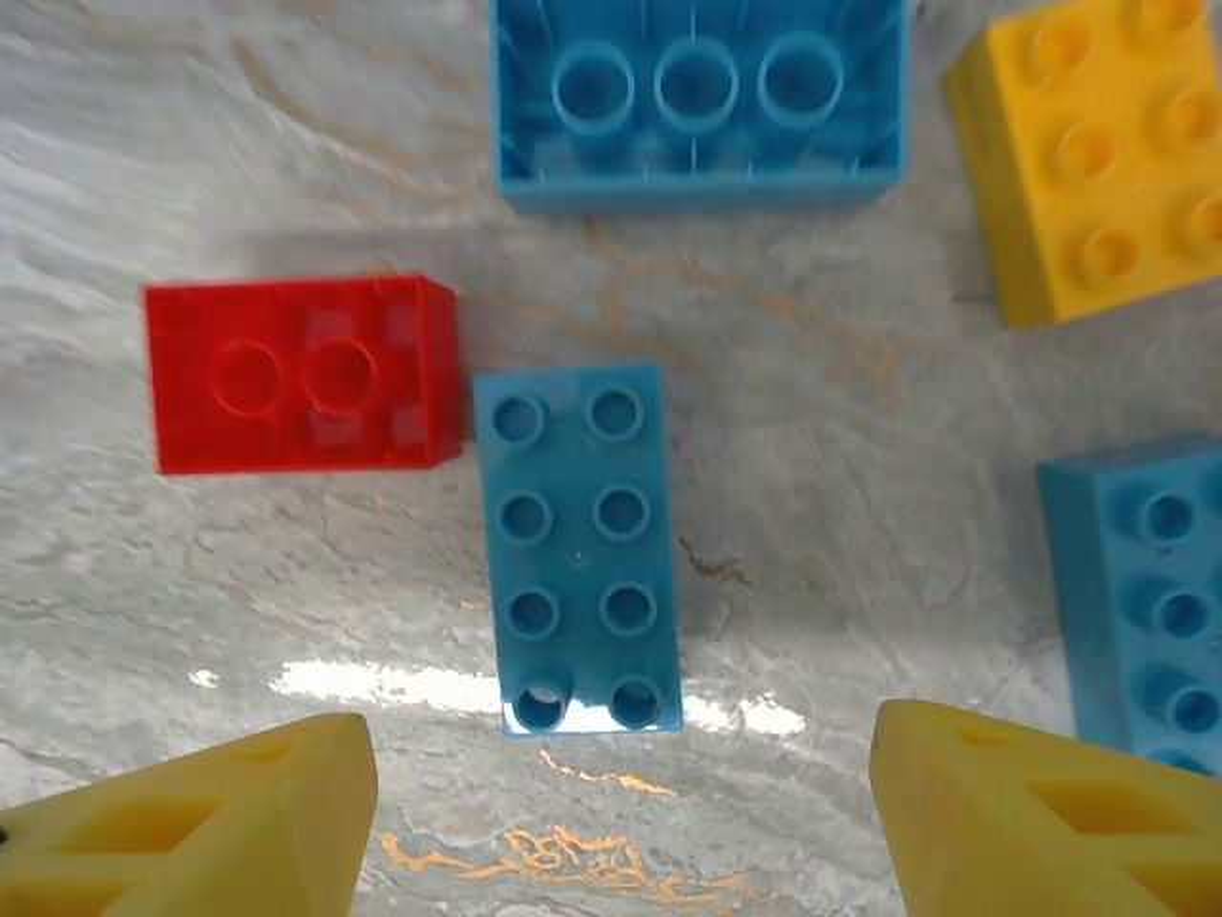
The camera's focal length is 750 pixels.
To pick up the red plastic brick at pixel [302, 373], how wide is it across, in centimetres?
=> 3.1 centimetres.
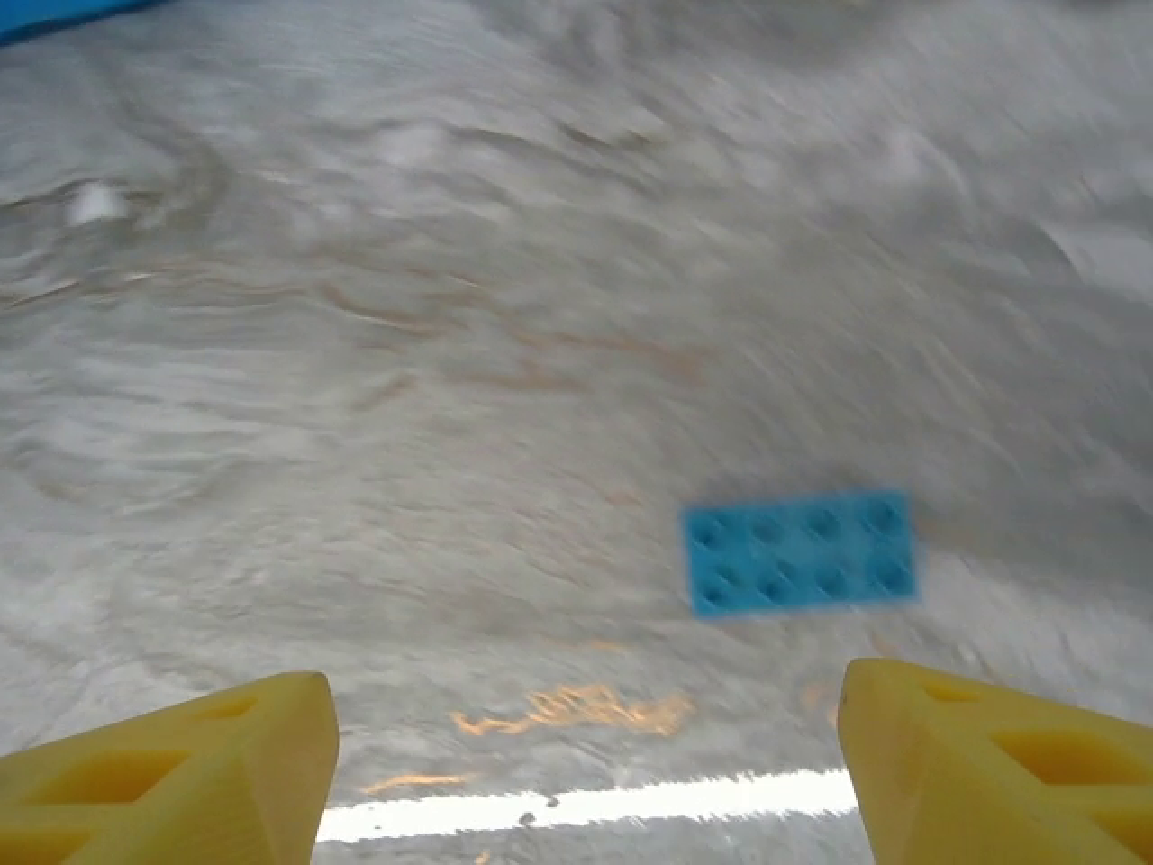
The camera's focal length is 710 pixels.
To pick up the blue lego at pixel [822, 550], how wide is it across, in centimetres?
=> 3.0 centimetres.
